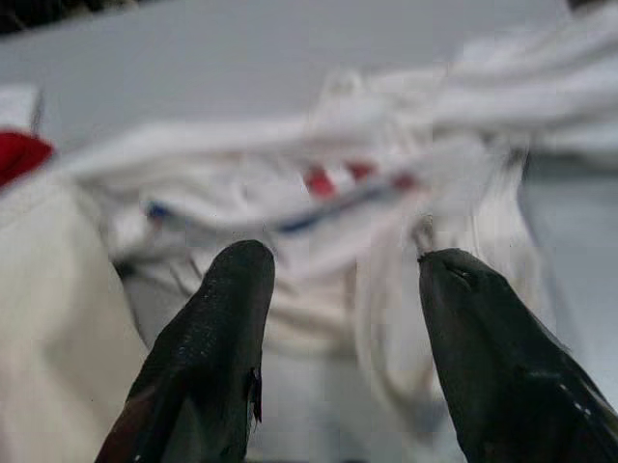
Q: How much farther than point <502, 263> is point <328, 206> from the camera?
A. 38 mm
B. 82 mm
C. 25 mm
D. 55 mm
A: A.
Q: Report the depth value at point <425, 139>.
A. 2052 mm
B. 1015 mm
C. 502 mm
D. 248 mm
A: D.
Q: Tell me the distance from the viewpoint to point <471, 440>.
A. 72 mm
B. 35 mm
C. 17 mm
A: A.
